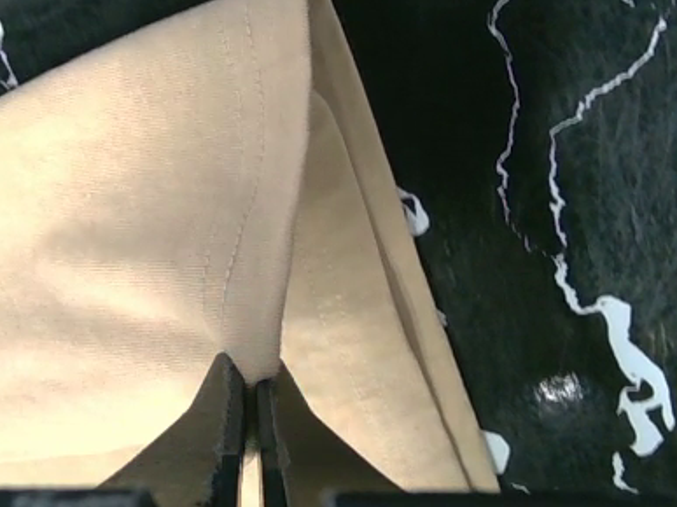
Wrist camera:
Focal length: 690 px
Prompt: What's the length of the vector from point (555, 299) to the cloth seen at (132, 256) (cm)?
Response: 11.5 centimeters

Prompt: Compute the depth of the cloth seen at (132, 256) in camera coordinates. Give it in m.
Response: 0.185 meters

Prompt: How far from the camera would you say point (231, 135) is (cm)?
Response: 16.7 centimeters

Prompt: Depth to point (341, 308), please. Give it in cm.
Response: 19.6 centimeters

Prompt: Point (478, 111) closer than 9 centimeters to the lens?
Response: no

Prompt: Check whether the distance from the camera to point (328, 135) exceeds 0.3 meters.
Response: no

